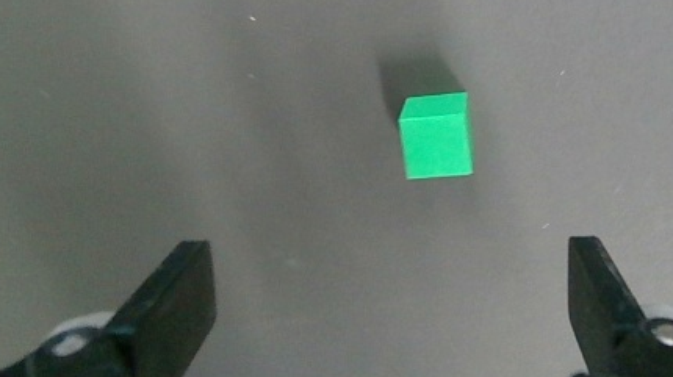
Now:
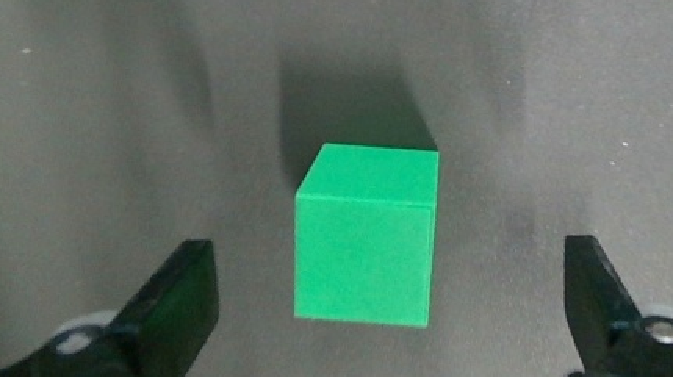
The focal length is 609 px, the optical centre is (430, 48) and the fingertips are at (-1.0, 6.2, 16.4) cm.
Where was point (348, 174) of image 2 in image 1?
[422, 108]
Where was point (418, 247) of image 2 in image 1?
[461, 135]
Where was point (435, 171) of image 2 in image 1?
[465, 100]
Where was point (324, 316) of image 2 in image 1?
[421, 176]
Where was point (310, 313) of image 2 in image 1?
[414, 176]
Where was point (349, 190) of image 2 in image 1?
[424, 114]
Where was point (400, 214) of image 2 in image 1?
[450, 120]
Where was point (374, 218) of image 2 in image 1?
[438, 124]
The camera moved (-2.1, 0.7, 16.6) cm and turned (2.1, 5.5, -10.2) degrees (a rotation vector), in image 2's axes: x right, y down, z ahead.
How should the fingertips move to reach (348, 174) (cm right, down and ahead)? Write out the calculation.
In image 1: (422, 108)
Lens distortion: small
Corrected for the turn = (422, 108) rotated by (-2.1, -5.5, 10.2) degrees = (351, 123)
Parallax in y = 123 - 174 = -51 px
Pixels from centre = 123 - 48 = 75 px
Depth = (focal length * move down - pixels from centre * move ahead) / parallax = (609 * 0.7 - 75 * 16.6) / (-51) = (426.3 - 1245) / (-51) = -818.7 / (-51) = 16.1 cm
Right of the camera = (x - centre x) * depth / focal length = (348 - 430) * 16.1 / 609 = -2.2 cm
Down from the camera = (y - centre y) * depth / focal length = (174 - 48) * 16.1 / 609 = 3.3 cm
From the fingertips = (right, down, depth) - fingertips = (-2.2, 3.3, 16.1) - (-1.0, 6.2, 16.4) = (-1.2, -2.9, -0.3) cm
Between the fingers? no
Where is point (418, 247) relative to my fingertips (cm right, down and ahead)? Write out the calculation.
In image 1: (461, 135)
Lens distortion: small
Corrected for the turn = (461, 135) rotated by (-2.1, -5.5, 10.2) degrees = (385, 157)
Parallax in y = 157 - 247 = -90 px
Pixels from centre = 157 - 48 = 109 px
Depth = (focal length * move down - pixels from centre * move ahead) / parallax = (609 * 0.7 - 109 * 16.6) / (-90) = (426.3 - 1809.4) / (-90) = -1383.1 / (-90) = 15.4 cm
Right of the camera = (x - centre x) * depth / focal length = (418 - 430) * 15.4 / 609 = -0.3 cm
Down from the camera = (y - centre y) * depth / focal length = (247 - 48) * 15.4 / 609 = 5.0 cm
From the fingertips = (right, down, depth) - fingertips = (-0.3, 5.0, 15.4) - (-1.0, 6.2, 16.4) = (0.7, -1.2, -1.0) cm
Between the fingers? maybe
